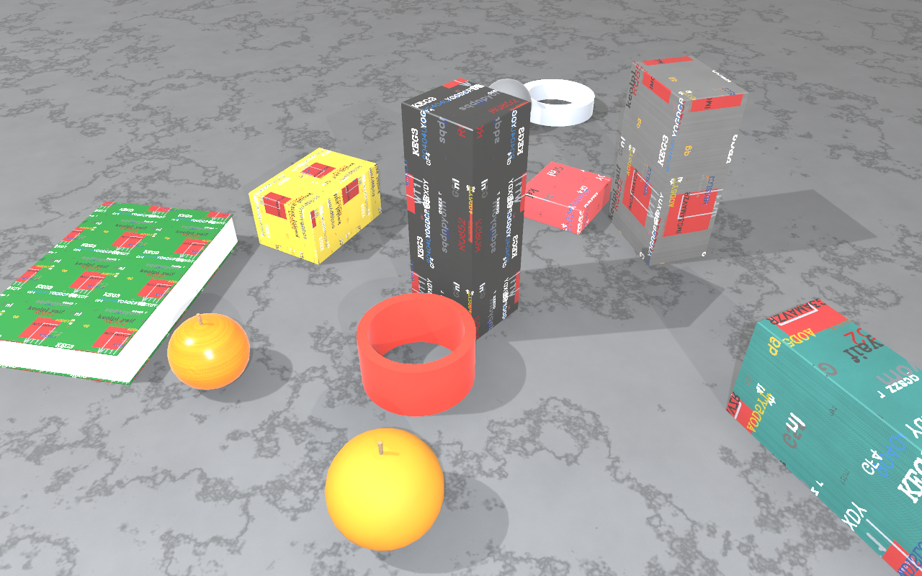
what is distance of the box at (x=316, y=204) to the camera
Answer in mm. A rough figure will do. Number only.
657
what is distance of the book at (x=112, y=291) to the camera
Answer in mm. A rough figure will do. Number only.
598
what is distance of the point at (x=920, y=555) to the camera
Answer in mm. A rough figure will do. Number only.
409
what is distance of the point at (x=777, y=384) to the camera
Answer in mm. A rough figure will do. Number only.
475
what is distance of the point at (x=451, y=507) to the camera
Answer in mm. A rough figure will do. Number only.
466
